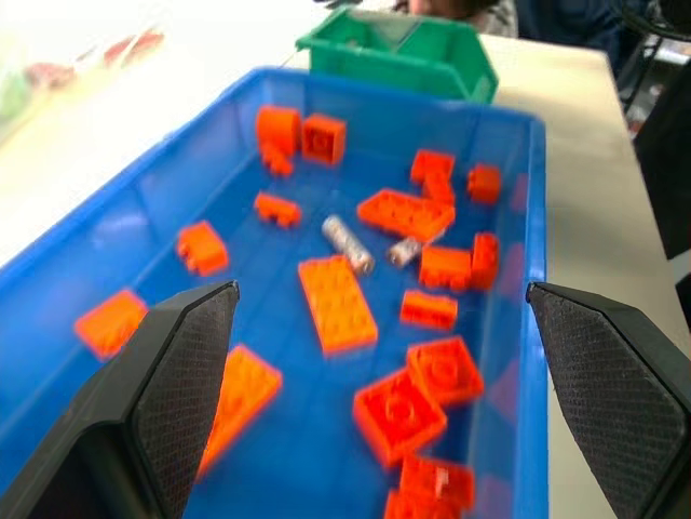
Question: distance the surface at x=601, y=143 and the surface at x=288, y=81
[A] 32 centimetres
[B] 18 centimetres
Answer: [A]

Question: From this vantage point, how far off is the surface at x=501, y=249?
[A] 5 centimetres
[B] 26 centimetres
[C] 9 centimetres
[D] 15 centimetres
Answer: [B]

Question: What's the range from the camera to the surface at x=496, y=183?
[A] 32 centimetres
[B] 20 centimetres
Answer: [A]

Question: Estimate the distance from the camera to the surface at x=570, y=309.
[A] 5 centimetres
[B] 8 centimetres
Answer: [B]

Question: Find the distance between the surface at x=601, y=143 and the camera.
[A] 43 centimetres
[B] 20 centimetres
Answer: [A]

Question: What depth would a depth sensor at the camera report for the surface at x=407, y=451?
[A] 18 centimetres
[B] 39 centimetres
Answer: [A]

